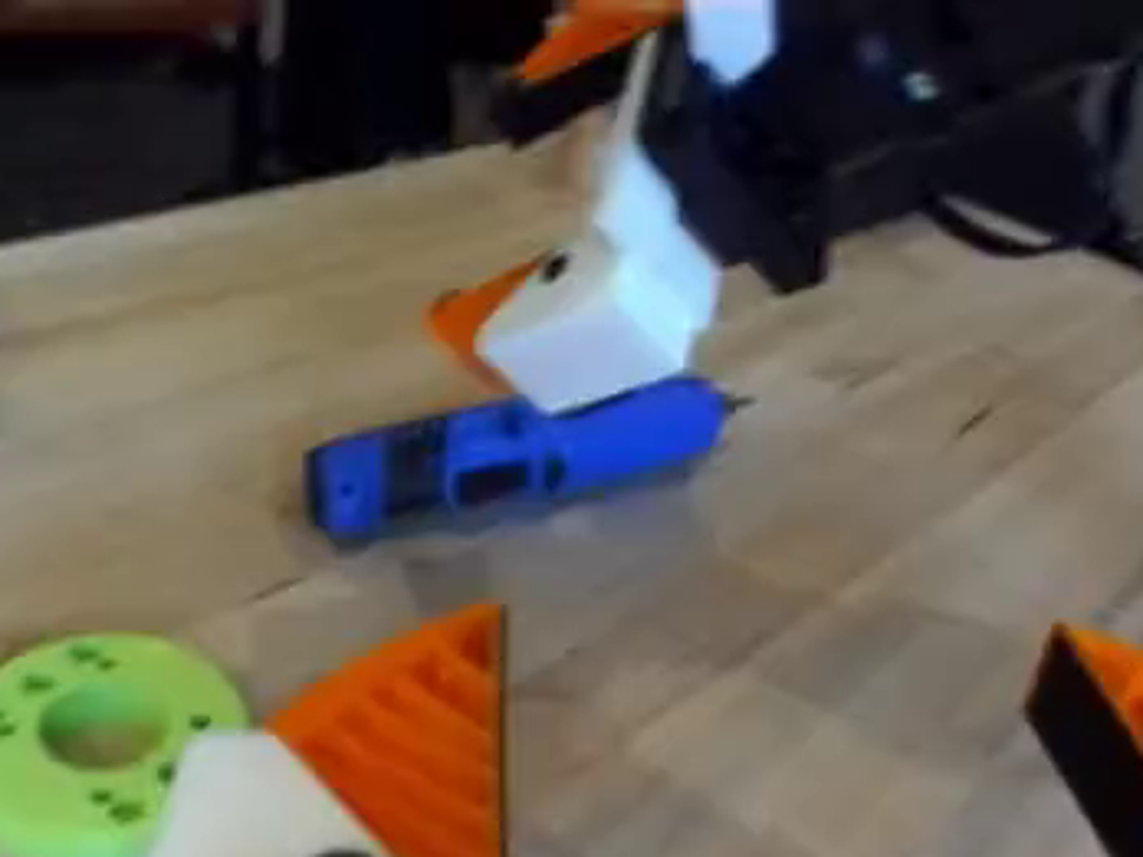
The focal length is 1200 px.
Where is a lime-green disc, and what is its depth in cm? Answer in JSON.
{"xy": [73, 733], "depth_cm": 38.7}
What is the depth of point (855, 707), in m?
0.466
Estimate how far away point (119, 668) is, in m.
0.394
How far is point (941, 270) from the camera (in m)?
0.833
